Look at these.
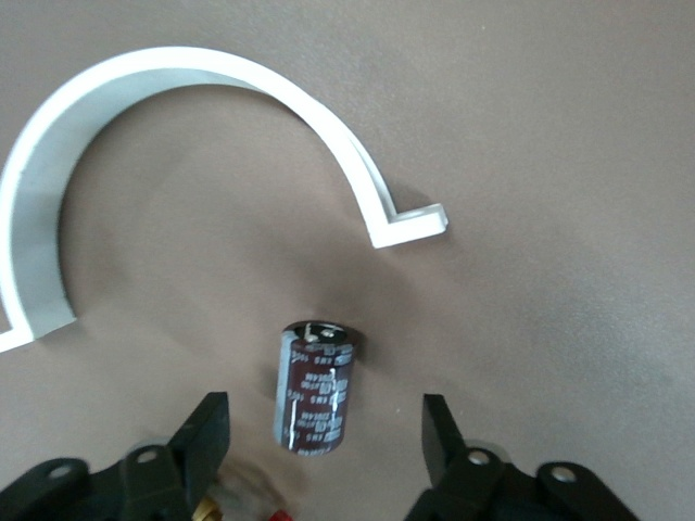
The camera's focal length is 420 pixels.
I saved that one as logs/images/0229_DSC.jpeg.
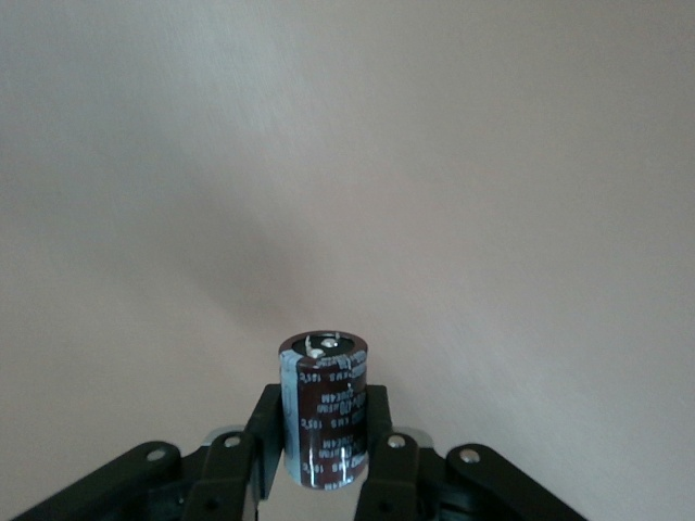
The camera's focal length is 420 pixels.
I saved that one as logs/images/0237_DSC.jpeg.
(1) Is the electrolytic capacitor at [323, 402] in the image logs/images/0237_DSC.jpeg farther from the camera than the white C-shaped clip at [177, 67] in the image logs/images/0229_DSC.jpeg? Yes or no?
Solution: No
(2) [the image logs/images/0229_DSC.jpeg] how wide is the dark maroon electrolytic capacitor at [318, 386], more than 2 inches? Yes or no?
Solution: No
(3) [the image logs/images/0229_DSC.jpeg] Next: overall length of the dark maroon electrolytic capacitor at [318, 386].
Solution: Roughly 2.1 inches
